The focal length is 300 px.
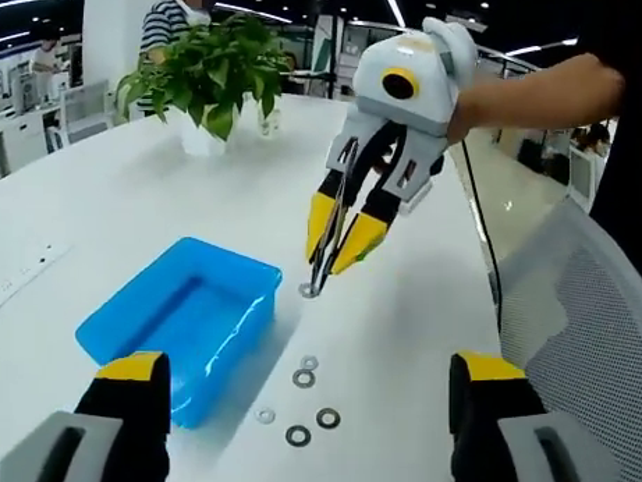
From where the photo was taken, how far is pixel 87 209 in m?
0.401

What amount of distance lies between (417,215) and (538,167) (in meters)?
5.393

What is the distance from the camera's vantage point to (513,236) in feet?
7.401

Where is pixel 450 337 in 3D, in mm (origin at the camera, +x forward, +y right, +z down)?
(289, 142, 107)

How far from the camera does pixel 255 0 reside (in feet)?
13.899

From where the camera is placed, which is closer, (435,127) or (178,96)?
(435,127)

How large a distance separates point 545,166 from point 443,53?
5.718m

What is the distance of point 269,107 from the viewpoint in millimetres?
623

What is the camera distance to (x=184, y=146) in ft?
2.154

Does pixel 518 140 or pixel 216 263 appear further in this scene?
pixel 518 140

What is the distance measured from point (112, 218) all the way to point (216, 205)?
0.183 metres

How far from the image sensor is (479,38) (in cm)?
435.5

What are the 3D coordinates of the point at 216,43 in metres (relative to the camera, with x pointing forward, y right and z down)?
(0.496, -0.220, -0.418)

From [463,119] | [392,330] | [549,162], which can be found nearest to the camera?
[463,119]

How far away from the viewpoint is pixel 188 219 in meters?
0.417

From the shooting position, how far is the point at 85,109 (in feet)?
5.424

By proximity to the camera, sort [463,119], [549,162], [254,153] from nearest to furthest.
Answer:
[463,119] < [254,153] < [549,162]

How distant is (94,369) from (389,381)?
275mm

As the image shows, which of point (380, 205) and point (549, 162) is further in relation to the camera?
point (549, 162)

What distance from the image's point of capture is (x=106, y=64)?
205.2 centimetres

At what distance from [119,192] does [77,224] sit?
0.119m

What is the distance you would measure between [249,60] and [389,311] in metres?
0.523

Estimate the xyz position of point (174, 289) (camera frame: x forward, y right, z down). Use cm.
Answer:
(28.6, -15.6, 5.3)
